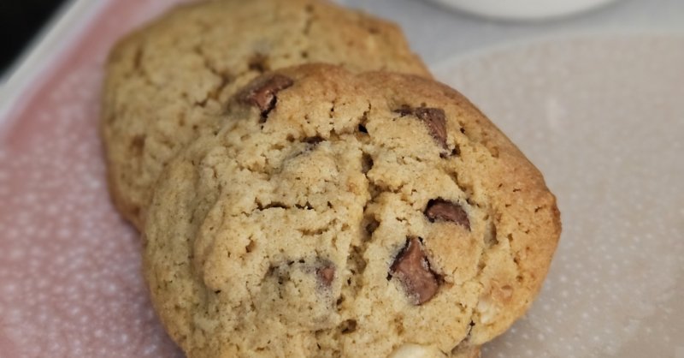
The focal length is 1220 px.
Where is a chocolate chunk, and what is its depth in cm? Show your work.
Location: (415, 272)
Opposite edges: (408, 241), (426, 301)
Span in pixels = √((426 − 408)² + (301 − 241)²) = 63 px
Physical span ≈ 1.1 cm
Distance = focal length × physical span ÷ span in pixels = 1220 × 1.1 ÷ 63 = 21.3 cm
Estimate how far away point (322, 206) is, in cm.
21.7
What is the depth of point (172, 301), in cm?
22.1
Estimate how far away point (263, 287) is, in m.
0.21
